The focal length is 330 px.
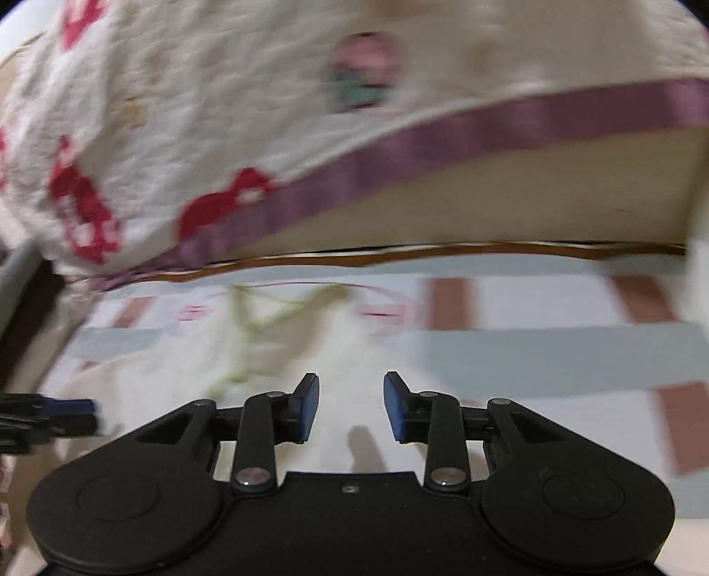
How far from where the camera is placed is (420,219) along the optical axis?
0.325 m

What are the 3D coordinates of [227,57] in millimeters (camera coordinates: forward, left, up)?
(247, 123, 251)

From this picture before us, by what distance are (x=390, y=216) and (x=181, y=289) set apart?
286 mm

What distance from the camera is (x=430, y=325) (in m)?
0.258

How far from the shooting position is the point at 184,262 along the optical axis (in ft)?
1.442

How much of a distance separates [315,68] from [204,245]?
271 mm

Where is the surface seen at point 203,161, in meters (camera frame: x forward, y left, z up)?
(0.330, 0.170, 0.169)

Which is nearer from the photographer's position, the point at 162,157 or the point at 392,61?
the point at 392,61

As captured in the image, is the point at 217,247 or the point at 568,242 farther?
the point at 217,247

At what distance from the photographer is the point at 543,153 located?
0.238 meters

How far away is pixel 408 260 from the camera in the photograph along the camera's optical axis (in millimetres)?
334

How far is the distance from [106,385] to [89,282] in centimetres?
33.7

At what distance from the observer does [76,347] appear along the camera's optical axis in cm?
37.2

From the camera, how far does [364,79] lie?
24.5cm

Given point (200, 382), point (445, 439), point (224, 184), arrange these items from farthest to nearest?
point (224, 184)
point (200, 382)
point (445, 439)

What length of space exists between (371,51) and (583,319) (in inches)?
11.38

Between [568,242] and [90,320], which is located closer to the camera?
[568,242]

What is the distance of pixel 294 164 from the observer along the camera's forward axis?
0.314 m

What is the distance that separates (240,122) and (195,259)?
0.214 meters

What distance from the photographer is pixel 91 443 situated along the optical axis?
21.2 centimetres

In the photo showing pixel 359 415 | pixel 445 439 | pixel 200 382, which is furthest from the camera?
pixel 200 382

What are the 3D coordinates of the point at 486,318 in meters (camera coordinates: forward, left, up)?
(0.249, -0.109, -0.009)

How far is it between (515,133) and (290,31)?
22.3 cm
